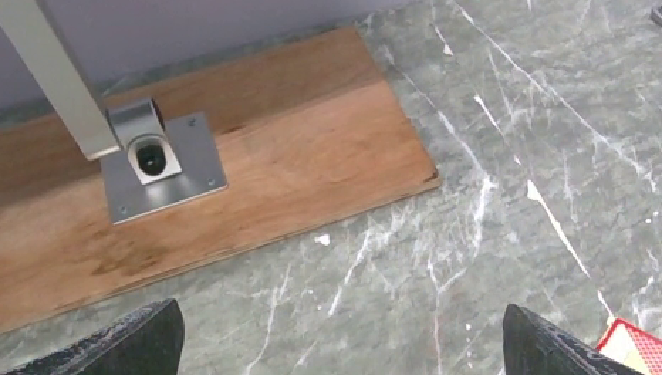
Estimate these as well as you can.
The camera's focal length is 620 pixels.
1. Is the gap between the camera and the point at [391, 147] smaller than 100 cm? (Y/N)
Y
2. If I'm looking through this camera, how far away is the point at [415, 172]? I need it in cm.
Approximately 51.7 cm.
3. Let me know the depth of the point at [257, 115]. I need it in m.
0.581 m.
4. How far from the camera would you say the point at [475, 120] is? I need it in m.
The camera is 0.562 m from the point at [475, 120].
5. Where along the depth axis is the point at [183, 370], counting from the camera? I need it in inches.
About 17.3 in from the camera.
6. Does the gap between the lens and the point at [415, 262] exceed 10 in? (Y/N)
Y
